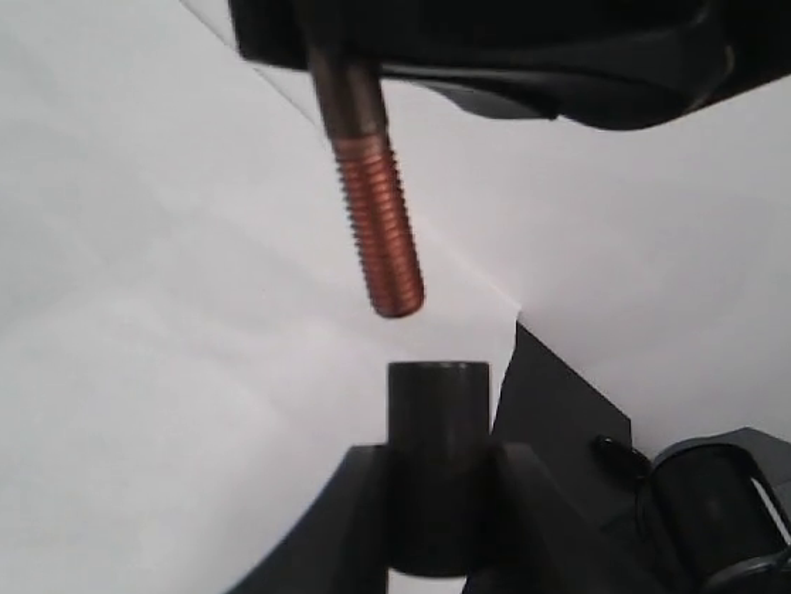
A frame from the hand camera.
Estimate, in the real 3D scene, the distance from the copper bolt located at (379, 213) to the dark sleeve located at (435, 411). In m, please. Roughly is fine. Leave out the unit.
0.03
How much does the copper bolt located at (379, 213) measure along its longest side (m)? Roughly is fine. Leave out the unit.
0.04
